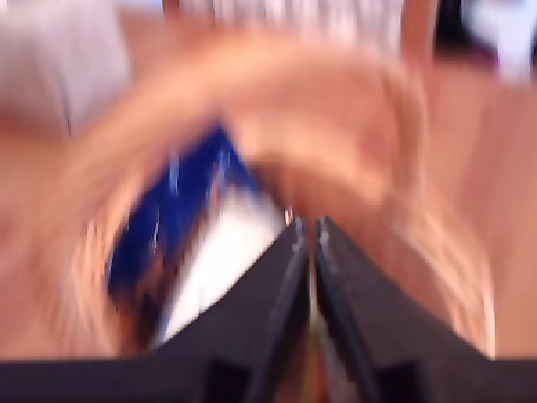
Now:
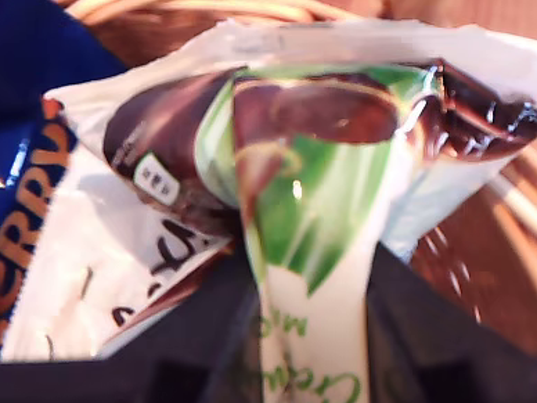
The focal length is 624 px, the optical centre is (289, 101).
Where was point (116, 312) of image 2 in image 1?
hidden
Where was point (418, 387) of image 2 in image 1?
on the gripper
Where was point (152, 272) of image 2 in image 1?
hidden
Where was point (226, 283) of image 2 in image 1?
on the gripper
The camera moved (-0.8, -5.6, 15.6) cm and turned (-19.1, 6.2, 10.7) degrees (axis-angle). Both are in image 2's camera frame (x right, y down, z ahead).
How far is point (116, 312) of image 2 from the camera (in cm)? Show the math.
Match in image 1: hidden, so can't triangulate
Estimated depth ≈ 16.5 cm
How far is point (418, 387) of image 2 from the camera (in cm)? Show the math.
Match in image 1: it moves with the camera, so can't triangulate
Estimated depth ≈ 7.4 cm
